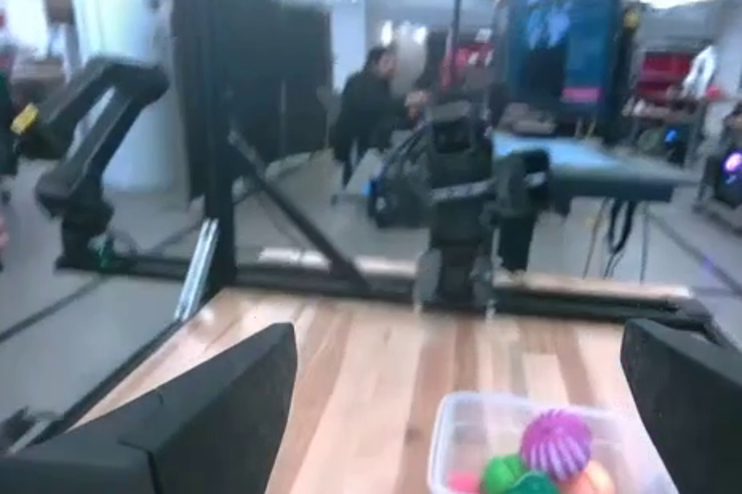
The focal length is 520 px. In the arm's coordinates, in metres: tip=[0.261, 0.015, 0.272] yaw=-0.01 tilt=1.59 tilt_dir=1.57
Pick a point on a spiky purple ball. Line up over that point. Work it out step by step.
Spiky purple ball: pixel (555, 440)
Spot straight below the gripper: below the picture
Gap right in the picture ≈ 0.118 m
Gap up in the picture ≈ 0.222 m
Picture right, in the arm's axes = (cos(yaw), sin(yaw)) = (cos(-0.01), sin(-0.01)) = (1.000, -0.010)
Picture up, in the arm's axes = (-sin(yaw), cos(yaw)) = (0.010, 1.000)
Move = gap right × picture right + gap up × picture up = 0.118 × (1.000, -0.010) + 0.222 × (0.010, 1.000) = (0.120, 0.221) m
Goal = tip + move = (0.261, 0.015) + (0.120, 0.221) = (0.381, 0.236) m
Length of the move = √(0.120² + 0.221²) = 0.251 m
Lined up already (within 0.02 m)? 0.251 ≥ 0.02, so no
